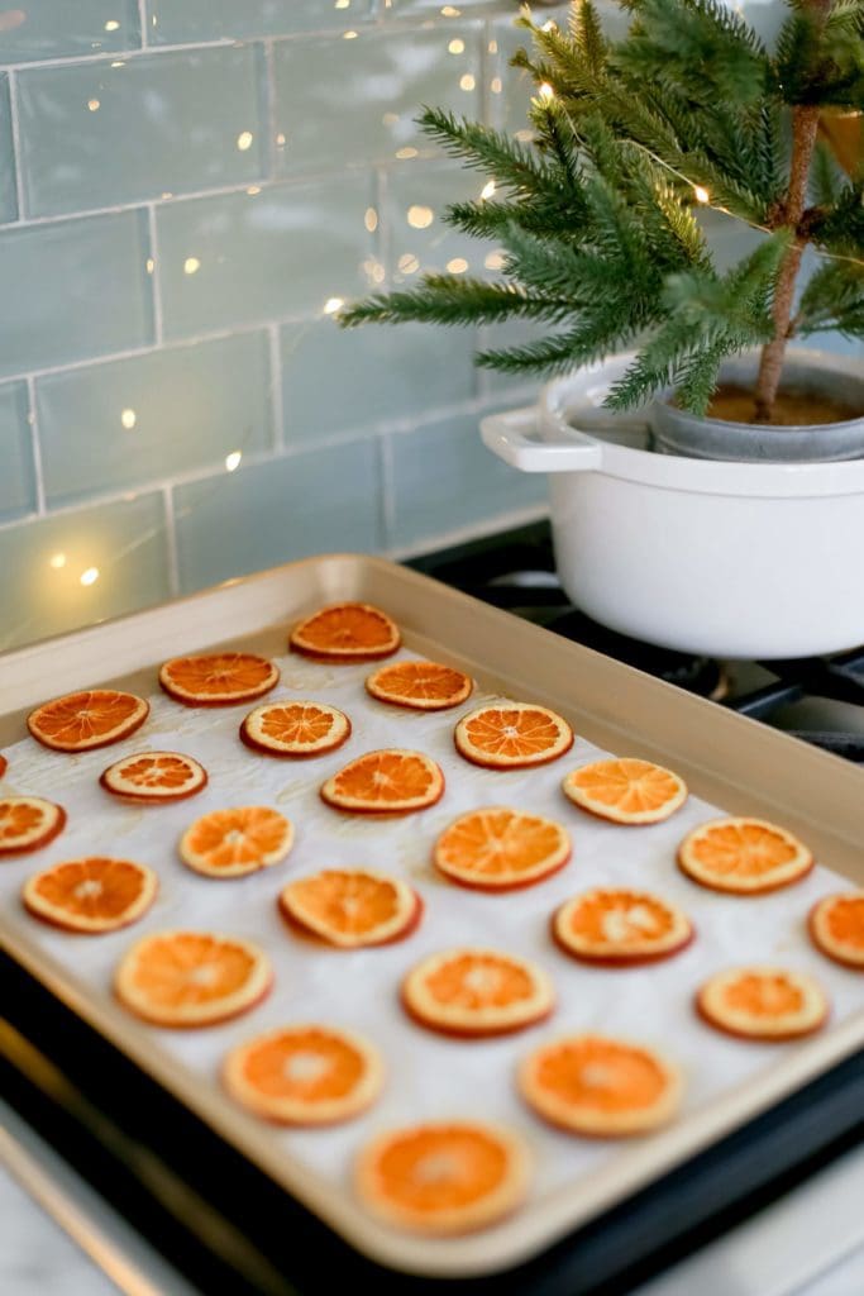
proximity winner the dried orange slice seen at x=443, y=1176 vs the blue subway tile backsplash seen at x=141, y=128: the dried orange slice
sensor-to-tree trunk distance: 1.27 meters
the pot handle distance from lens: 1.26 meters
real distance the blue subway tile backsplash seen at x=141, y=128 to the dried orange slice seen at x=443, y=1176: 0.63 meters
